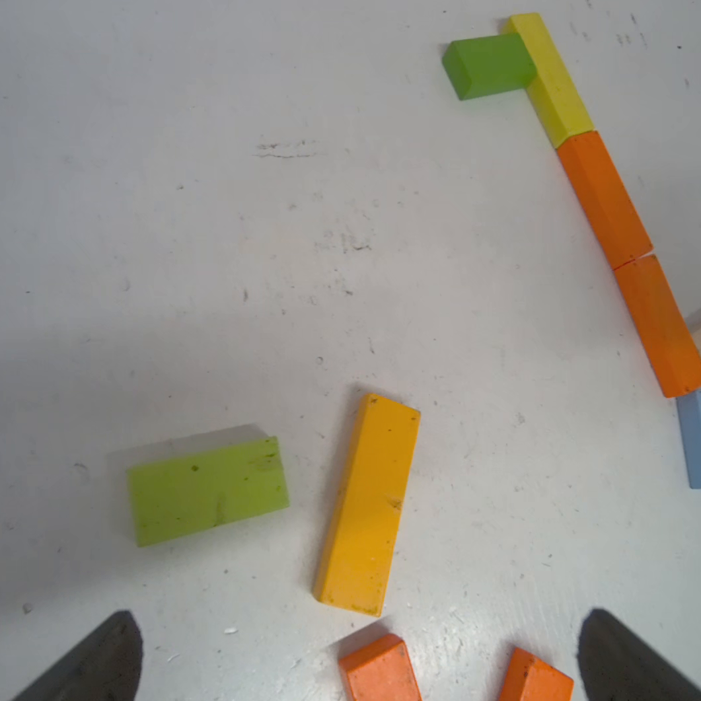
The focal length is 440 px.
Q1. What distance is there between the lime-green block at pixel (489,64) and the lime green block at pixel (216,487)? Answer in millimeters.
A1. 293

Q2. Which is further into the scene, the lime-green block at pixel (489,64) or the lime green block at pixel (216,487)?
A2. lime-green block

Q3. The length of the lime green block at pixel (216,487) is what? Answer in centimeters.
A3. 6

